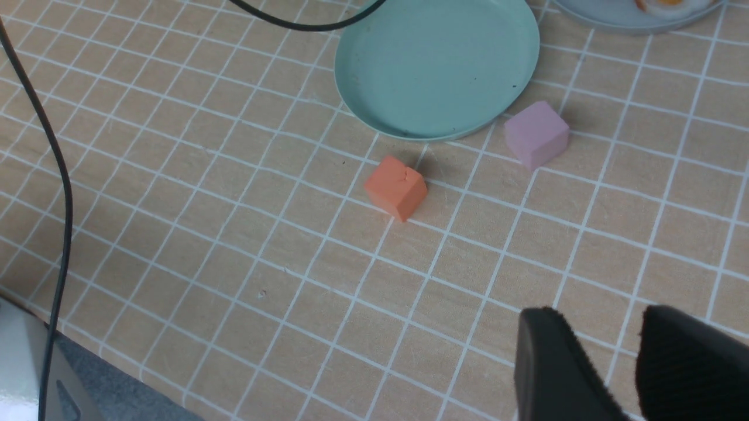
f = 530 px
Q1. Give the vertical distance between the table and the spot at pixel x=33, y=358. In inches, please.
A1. 0.6

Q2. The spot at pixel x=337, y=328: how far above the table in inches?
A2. 0.0

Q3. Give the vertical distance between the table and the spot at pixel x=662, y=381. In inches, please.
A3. 11.4

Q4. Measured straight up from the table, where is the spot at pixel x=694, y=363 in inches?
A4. 11.8

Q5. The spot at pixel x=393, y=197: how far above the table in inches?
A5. 1.4

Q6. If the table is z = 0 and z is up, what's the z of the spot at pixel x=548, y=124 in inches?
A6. 1.4

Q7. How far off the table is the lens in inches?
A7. 16.1

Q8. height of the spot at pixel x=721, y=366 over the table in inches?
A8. 12.1

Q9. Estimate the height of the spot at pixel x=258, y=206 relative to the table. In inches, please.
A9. 0.0

